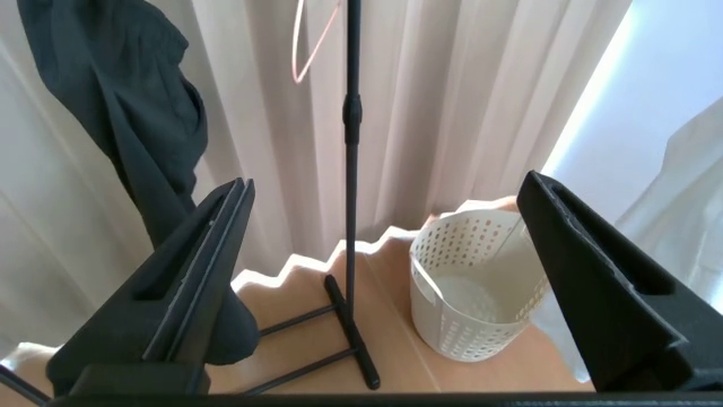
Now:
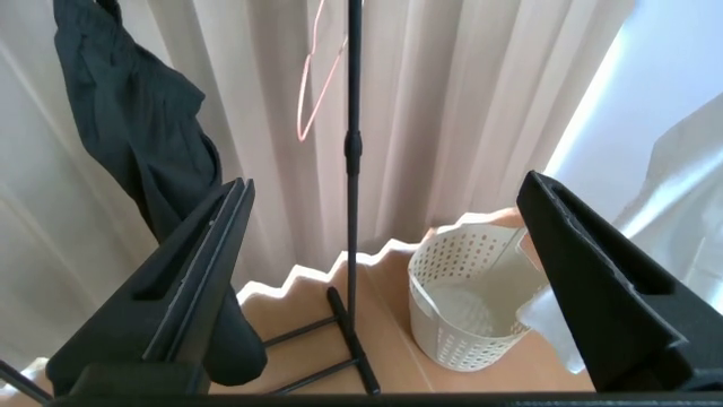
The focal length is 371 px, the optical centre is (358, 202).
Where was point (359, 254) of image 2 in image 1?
[358, 243]
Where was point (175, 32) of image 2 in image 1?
out of view
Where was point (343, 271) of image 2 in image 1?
[342, 260]
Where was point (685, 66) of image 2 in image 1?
[699, 39]
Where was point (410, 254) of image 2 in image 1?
[411, 241]
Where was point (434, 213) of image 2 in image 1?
[434, 200]
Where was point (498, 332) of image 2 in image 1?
[503, 320]
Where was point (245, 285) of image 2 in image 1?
[239, 274]
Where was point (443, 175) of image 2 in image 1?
[445, 159]
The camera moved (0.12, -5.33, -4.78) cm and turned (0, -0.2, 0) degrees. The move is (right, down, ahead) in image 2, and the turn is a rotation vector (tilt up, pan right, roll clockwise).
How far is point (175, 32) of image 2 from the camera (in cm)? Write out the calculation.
Same point in image 1: out of view, so can't triangulate
Estimated depth ~ 70.9 cm
